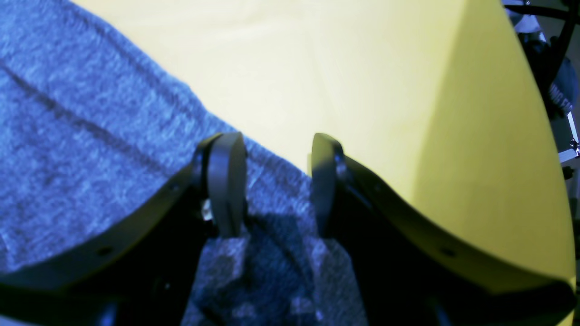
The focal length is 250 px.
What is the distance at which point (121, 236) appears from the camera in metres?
0.061

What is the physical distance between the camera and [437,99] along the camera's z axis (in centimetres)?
16.7

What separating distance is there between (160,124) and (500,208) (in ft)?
0.699

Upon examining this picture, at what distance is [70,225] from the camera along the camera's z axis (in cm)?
11.4

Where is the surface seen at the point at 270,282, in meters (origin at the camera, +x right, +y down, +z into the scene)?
(-0.009, 0.059, 0.123)

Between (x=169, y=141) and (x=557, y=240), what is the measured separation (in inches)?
9.98

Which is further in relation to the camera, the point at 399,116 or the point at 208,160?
the point at 399,116

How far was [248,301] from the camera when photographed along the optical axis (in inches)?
4.75

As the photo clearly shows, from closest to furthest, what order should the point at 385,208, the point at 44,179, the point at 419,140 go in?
1. the point at 385,208
2. the point at 44,179
3. the point at 419,140

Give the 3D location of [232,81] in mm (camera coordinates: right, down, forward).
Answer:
(-32, -48, 145)

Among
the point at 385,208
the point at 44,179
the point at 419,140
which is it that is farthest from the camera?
the point at 419,140

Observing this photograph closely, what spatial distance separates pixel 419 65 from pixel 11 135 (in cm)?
23.4

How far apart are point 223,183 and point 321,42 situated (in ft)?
0.394

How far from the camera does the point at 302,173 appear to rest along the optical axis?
137 millimetres

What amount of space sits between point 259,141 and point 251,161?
1.4 centimetres

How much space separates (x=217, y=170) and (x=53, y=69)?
0.377 ft

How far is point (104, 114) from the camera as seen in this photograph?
0.125 metres

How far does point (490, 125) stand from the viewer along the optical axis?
0.559 ft

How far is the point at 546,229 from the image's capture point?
6.44 inches

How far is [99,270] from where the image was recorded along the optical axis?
4.9 centimetres

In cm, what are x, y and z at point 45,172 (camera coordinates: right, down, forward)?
(-11.5, 0.4, 11.6)

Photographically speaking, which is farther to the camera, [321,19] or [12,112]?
[321,19]
